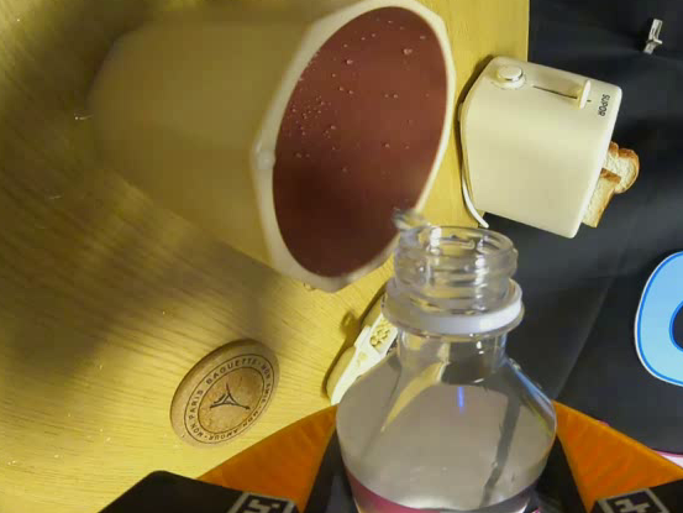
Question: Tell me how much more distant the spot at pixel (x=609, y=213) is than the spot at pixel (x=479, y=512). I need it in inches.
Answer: 20.9 inches

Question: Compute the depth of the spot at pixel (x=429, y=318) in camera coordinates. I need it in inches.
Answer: 3.5 inches

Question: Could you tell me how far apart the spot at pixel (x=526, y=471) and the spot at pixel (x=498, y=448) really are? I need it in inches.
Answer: 0.5 inches

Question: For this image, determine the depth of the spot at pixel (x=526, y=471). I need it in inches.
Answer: 3.4 inches

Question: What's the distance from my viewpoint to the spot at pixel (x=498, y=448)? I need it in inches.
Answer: 3.4 inches

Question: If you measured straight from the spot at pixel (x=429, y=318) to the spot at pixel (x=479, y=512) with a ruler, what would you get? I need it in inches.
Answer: 2.7 inches

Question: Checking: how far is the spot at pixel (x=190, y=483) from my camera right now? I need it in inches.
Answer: 3.2 inches

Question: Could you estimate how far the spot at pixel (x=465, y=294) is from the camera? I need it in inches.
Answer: 3.4 inches

